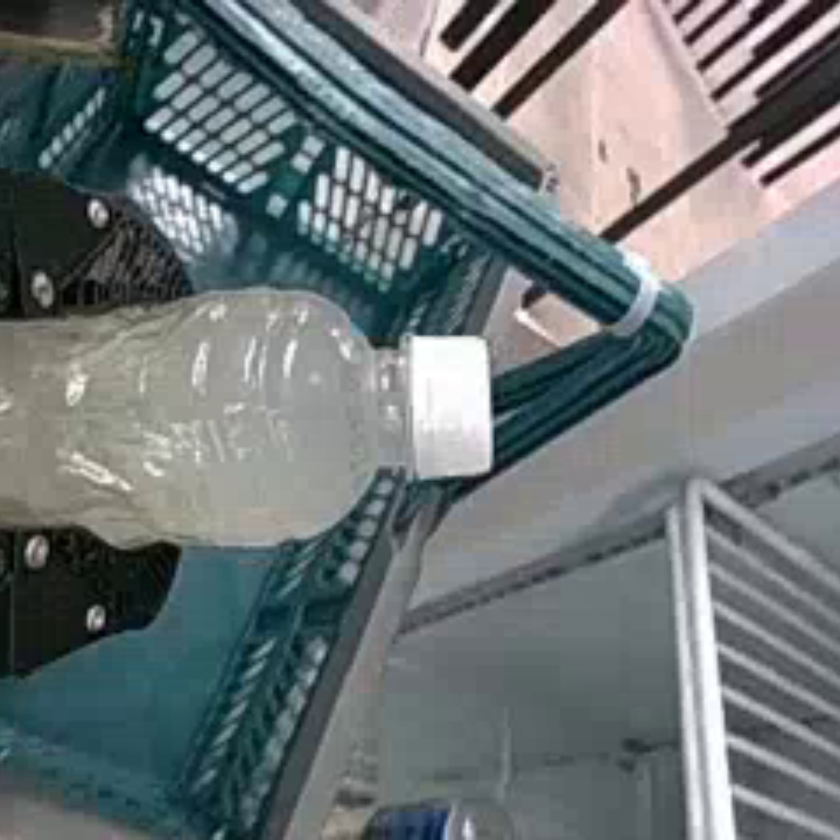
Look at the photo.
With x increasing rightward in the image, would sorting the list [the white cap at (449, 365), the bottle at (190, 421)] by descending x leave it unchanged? yes
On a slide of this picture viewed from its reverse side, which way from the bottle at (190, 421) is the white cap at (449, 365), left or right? left
